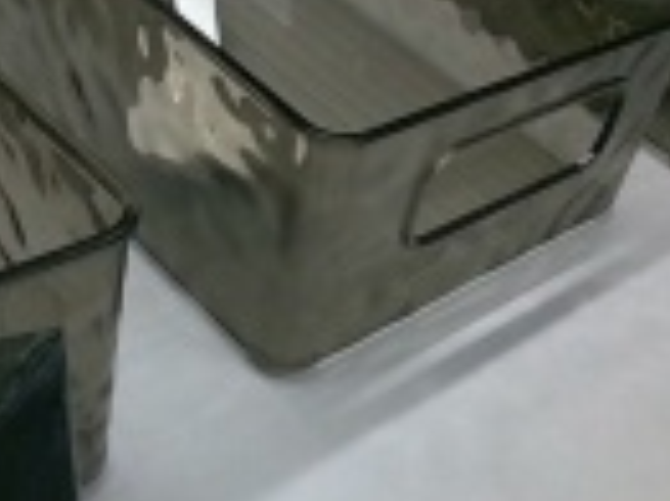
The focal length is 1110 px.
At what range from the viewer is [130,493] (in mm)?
250

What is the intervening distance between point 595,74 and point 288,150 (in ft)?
0.313

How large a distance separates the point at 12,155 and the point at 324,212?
2.61 inches

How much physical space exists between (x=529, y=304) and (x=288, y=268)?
0.093 metres

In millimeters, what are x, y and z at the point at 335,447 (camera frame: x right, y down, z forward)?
(0, 48, 270)

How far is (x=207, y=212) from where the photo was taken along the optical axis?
0.275 metres

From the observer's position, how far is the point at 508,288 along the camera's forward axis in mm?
327

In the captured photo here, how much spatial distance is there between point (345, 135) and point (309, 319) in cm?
5.5

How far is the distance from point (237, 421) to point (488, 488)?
0.064 m

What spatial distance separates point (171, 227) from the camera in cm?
29.3

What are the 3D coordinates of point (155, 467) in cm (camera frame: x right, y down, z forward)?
(-4.1, 5.0, 25.6)

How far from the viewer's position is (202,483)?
25.5cm

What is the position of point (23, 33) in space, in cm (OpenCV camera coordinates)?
(-8.5, -6.0, 31.6)

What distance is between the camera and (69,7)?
0.293 meters

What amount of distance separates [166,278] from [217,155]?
5.3 centimetres

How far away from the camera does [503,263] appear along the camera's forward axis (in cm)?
33.3

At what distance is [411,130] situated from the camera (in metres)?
0.244

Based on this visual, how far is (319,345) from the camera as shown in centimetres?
28.4
